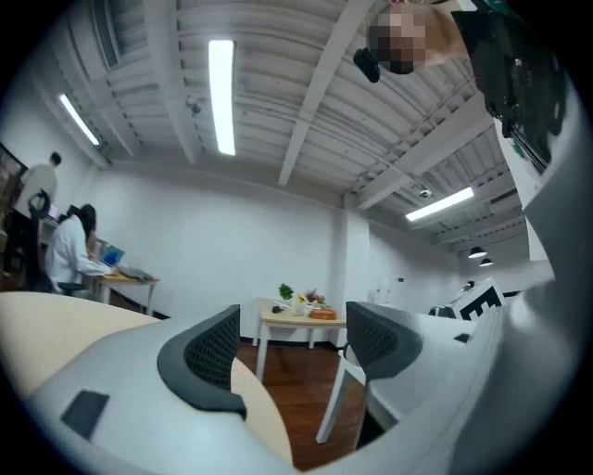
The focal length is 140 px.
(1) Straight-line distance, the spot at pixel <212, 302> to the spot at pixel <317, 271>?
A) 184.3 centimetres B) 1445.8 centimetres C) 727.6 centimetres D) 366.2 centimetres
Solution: A) 184.3 centimetres
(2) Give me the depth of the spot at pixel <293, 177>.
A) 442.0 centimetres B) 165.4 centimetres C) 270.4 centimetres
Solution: C) 270.4 centimetres
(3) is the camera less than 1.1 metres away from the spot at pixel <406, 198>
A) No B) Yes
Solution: A) No
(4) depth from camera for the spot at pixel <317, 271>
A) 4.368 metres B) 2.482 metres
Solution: B) 2.482 metres
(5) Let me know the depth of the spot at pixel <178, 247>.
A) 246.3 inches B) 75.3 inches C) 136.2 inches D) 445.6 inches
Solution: B) 75.3 inches
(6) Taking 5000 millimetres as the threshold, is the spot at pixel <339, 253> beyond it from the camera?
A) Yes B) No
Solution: B) No
